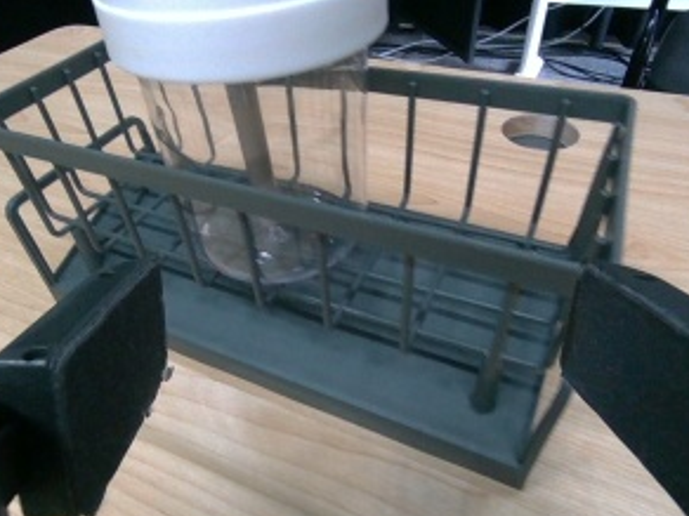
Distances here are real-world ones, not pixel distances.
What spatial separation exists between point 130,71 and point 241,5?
1.54 inches

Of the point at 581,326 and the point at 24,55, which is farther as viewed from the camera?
the point at 24,55

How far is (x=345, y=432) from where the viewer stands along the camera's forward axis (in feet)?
0.65

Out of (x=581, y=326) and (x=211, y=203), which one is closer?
(x=581, y=326)

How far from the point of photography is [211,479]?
186mm

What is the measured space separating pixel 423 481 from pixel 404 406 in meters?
0.03

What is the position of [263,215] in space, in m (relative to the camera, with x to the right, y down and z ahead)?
(-0.024, -0.012, 0.148)

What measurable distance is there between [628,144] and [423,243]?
78 millimetres

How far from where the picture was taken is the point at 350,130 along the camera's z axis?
0.522ft

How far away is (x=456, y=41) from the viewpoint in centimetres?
158.2

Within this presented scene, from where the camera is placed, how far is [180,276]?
0.24 m

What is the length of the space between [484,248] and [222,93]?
7.7 cm

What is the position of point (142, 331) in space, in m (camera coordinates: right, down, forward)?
(-0.033, 0.012, 0.082)

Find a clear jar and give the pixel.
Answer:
(270,123)

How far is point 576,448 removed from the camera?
192mm

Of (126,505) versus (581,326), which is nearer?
(581,326)

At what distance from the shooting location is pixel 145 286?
0.08 m

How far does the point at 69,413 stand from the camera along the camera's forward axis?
0.06 meters
